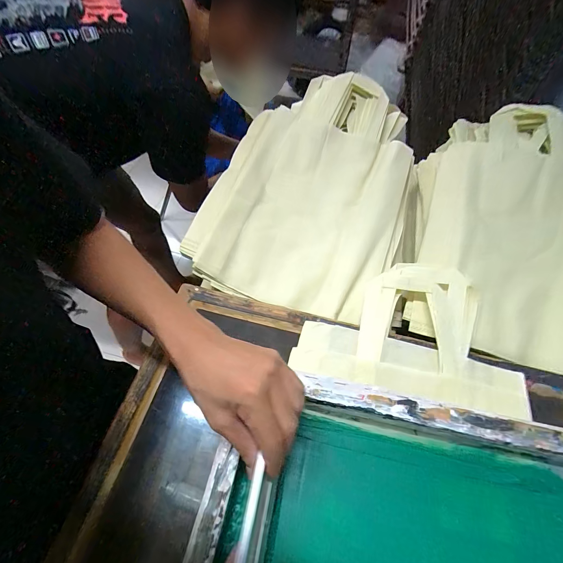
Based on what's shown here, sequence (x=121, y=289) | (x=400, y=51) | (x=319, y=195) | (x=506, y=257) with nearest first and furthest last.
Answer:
(x=121, y=289)
(x=506, y=257)
(x=319, y=195)
(x=400, y=51)

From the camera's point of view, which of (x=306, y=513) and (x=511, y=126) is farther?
(x=511, y=126)

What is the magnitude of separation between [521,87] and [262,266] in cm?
79.8

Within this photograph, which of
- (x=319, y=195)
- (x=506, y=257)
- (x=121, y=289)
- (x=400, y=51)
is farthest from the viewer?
(x=400, y=51)

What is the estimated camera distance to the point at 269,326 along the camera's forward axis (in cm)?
43.7

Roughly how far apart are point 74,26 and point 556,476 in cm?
90.2

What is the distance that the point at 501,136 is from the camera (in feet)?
1.967

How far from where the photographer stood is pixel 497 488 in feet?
1.057

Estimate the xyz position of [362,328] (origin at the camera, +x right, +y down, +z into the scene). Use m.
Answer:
(0.113, 0.066, 0.426)

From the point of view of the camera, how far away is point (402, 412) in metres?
0.330

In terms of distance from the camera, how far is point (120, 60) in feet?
1.696

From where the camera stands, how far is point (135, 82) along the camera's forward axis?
0.539m

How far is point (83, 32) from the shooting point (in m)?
0.488

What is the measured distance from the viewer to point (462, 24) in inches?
23.40

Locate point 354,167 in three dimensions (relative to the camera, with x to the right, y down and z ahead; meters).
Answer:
(0.143, -0.223, 0.596)

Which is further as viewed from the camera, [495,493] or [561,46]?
[561,46]

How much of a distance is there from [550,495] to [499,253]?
1.062 ft

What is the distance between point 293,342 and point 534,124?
651 millimetres

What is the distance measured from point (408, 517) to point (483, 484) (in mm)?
92

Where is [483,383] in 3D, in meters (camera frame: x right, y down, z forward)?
(0.260, 0.131, 0.391)

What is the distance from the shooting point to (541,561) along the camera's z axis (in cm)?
29.1

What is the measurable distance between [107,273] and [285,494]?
29.5 cm
